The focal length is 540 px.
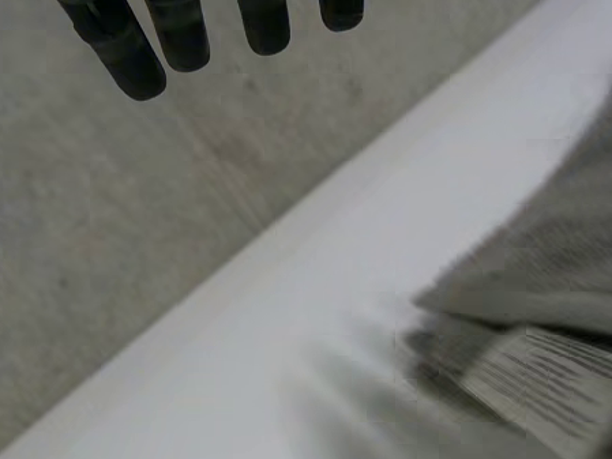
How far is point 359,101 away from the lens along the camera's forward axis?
70.8 cm

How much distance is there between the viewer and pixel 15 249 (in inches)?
23.30

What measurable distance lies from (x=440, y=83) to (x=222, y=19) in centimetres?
31.0

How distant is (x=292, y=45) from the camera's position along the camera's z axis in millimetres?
673

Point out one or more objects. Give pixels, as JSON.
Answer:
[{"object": "white label", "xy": [556, 382]}, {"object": "towel", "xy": [596, 267]}]

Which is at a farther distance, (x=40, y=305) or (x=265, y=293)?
(x=40, y=305)

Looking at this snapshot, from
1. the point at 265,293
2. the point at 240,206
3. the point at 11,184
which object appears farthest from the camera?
the point at 240,206

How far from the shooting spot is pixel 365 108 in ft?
2.340

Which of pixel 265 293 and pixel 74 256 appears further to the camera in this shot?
pixel 74 256

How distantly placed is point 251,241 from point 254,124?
5.69 inches

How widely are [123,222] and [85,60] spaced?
7.08 inches

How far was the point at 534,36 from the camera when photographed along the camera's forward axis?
0.652 metres

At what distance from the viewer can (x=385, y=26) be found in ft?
2.338

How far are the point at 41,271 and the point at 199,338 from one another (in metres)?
0.222

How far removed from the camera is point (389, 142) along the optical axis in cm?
66.4

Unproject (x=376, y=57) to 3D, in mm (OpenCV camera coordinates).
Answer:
(96, -231, 713)

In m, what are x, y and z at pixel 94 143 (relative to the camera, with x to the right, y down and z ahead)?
(-0.231, -0.094, 0.608)

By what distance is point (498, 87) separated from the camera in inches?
22.61
